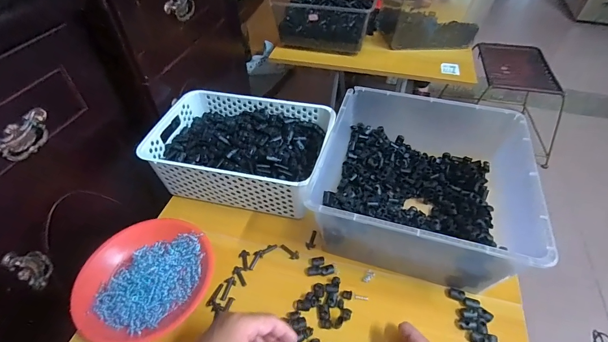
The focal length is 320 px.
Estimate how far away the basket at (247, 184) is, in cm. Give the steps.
Opposite edges: (138, 145), (310, 178)
Actual size ~ 33.0 cm
Size in pixels = sqrt((310 - 138)**2 + (178 - 145)**2) = 175 px
Distance from the camera = focal length * actual size / size in pixels = 320 * 33.0 / 175 = 60.3 cm
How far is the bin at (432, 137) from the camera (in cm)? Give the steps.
Opposite edges: (304, 203), (546, 203)
Actual size ~ 39.7 cm
Size in pixels = 546 - 304 = 242 px
Distance from the camera = focal length * actual size / size in pixels = 320 * 39.7 / 242 = 52.5 cm
